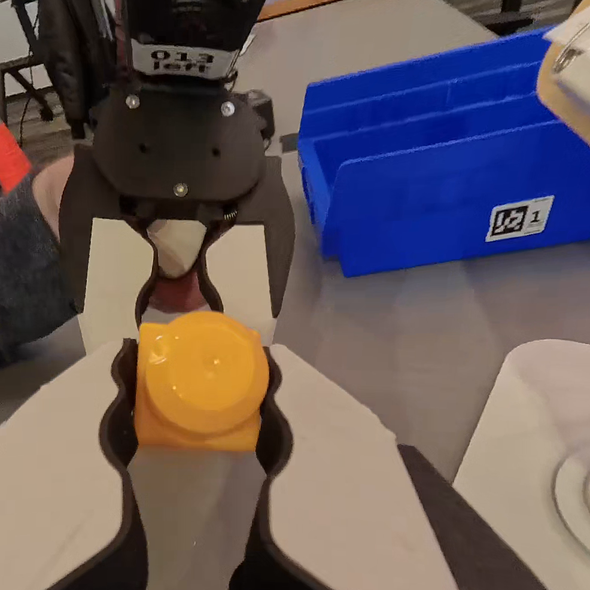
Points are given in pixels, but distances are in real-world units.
Distance from the point at column 63, row 32 to the point at column 362, row 440?
2.353m
Distance from the point at column 422, row 225 to the blue bin located at column 447, row 182?
0.035m
Distance from the point at column 193, row 227 to the point at column 107, row 537?
0.178m
Distance from the point at column 253, row 5 to the stud located at column 201, row 374?
0.115m
What's the z-distance of the point at column 362, row 440 from the camera?
0.093m
Give me the depth of the blue bin located at column 447, row 182.
0.396m
Camera-to-stud located at column 201, row 374 range?
0.097m
